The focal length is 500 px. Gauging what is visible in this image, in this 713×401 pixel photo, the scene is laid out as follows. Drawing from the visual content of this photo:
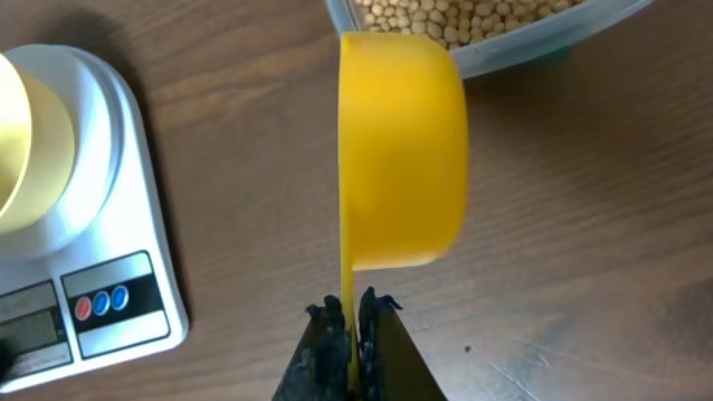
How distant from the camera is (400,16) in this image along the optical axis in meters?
0.248

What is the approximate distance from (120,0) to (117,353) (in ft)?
0.804

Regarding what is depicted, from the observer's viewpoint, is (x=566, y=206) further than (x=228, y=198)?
No

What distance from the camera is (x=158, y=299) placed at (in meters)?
0.304

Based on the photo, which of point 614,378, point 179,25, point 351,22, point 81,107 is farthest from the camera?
point 179,25

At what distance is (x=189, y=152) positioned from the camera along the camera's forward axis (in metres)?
0.327

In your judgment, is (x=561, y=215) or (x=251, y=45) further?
(x=251, y=45)

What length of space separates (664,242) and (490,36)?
13.7 centimetres

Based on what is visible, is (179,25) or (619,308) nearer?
(619,308)

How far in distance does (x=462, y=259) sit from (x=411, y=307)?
0.129 ft

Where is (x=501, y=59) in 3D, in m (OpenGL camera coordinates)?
(0.063, 0.062, -0.219)

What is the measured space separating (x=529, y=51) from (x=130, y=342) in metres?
0.278

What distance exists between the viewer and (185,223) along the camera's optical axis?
0.324 meters

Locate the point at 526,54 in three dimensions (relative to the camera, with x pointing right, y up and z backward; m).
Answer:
(0.074, 0.064, -0.219)

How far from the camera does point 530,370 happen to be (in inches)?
10.65

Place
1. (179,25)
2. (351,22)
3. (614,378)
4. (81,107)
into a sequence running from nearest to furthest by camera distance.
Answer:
(351,22)
(614,378)
(81,107)
(179,25)

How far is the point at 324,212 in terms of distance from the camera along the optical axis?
0.995ft

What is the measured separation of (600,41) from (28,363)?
0.401 meters

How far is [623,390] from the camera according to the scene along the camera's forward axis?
26.0 cm

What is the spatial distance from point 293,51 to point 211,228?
0.124 metres

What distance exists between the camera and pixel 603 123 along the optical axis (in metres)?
0.271

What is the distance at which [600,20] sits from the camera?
21.0cm

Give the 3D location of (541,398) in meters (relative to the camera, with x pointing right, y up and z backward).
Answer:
(0.095, -0.102, -0.268)
